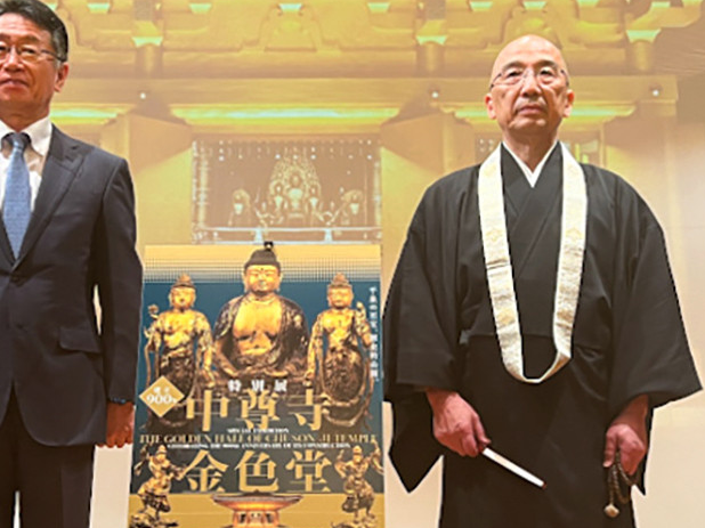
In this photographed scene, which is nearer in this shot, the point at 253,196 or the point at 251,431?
the point at 251,431

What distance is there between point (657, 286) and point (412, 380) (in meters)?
0.61

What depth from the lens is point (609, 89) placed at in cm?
453

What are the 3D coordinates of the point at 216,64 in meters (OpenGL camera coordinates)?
(-0.54, 0.78, -4.51)

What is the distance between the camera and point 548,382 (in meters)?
2.53

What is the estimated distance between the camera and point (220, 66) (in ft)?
14.8

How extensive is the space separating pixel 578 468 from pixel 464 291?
0.48m

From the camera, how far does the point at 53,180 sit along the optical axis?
2516mm

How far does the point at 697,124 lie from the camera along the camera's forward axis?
4552 millimetres

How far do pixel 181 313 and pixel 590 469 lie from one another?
0.96 meters

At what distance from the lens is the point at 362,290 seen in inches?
99.7

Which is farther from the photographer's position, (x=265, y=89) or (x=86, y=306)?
(x=265, y=89)

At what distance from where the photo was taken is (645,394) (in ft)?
8.23

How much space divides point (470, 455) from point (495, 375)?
192 mm

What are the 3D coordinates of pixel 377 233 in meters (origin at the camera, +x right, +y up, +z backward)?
(0.09, 0.12, -4.39)

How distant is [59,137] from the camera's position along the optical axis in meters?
2.60

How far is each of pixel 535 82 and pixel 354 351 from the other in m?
0.75

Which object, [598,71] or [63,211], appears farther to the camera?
[598,71]

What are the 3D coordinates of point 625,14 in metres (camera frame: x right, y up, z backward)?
(1.07, 0.98, -4.59)

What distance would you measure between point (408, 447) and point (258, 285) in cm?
56

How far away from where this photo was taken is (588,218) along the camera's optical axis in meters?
2.66
